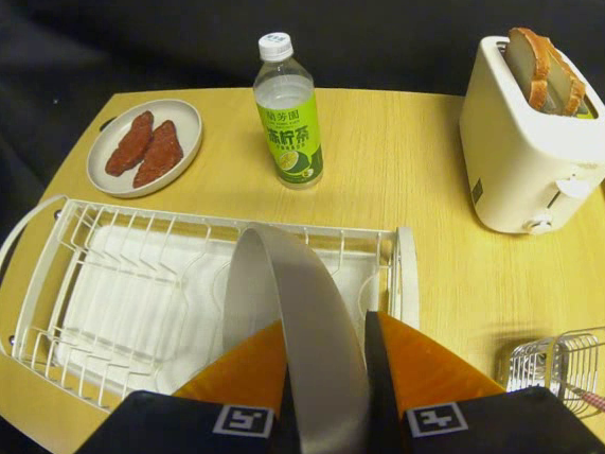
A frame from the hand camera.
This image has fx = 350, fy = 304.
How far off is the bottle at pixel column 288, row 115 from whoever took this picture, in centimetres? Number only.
32.3
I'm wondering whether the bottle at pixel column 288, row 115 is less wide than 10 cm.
Yes.
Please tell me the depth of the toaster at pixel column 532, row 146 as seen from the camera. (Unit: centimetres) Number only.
26.4
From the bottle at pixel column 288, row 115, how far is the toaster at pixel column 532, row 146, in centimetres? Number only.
22.5
